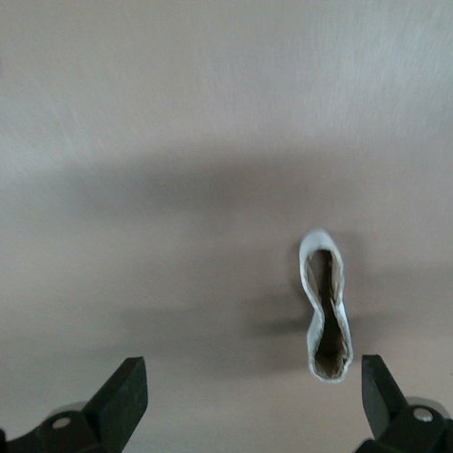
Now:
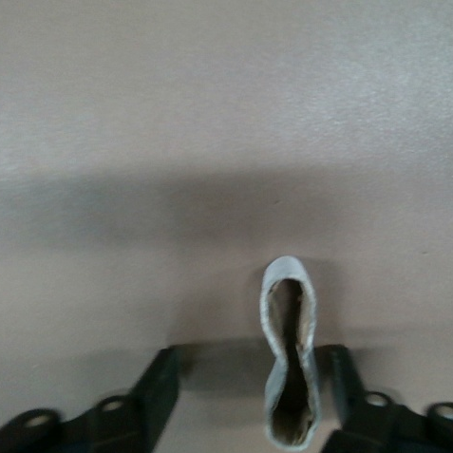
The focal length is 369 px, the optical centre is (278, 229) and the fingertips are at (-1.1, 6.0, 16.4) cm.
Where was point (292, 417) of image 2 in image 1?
[329, 359]
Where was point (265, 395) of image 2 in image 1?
[307, 340]
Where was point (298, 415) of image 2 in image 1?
[335, 357]
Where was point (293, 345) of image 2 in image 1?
[328, 300]
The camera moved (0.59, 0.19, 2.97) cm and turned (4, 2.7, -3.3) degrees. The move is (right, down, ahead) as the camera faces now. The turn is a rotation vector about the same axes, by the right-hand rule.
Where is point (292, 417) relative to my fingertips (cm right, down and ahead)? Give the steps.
Match in image 1: (329, 359)
Lens distortion: small
With the camera's turn undone = (329, 359) rotated by (-4, -2.7, 3.3) degrees = (304, 390)
Parallax in y = 390 - 417 = -27 px
Pixels from centre = 390 - 229 = 161 px
Depth = (focal length × move down - pixels from centre × move ahead) / parallax = (369 × 0.19 - 161 × 2.97) / (-27) = (70.11 - 478.17) / (-27) = -408.06 / (-27) = 15.1 cm
Right of the camera = (x - centre x) × depth / focal length = (292 - 278) × 15.1 / 369 = 0.6 cm
Down from the camera = (y - centre y) × depth / focal length = (417 - 229) × 15.1 / 369 = 7.7 cm
From the fingertips = (right, down, depth) - fingertips = (0.6, 7.7, 15.1) - (-1.1, 6.0, 16.4) = (1.7, 1.7, -1.3) cm
If I closed now, would that point be between the fingertips? maybe
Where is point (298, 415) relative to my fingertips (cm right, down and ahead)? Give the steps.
Match in image 1: (335, 357)
Lens distortion: small
With the camera's turn undone = (335, 357) rotated by (-4, -2.7, 3.3) degrees = (310, 388)
Parallax in y = 388 - 415 = -27 px
Pixels from centre = 388 - 229 = 159 px
Depth = (focal length × move down - pixels from centre × move ahead) / parallax = (369 × 0.19 - 159 × 2.97) / (-27) = (70.11 - 472.23) / (-27) = -402.12 / (-27) = 14.9 cm
Right of the camera = (x - centre x) × depth / focal length = (298 - 278) × 14.9 / 369 = 0.8 cm
Down from the camera = (y - centre y) × depth / focal length = (415 - 229) × 14.9 / 369 = 7.5 cm
From the fingertips = (right, down, depth) - fingertips = (0.8, 7.5, 14.9) - (-1.1, 6.0, 16.4) = (1.9, 1.5, -1.5) cm
If I closed now, would that point be between the fingertips? maybe
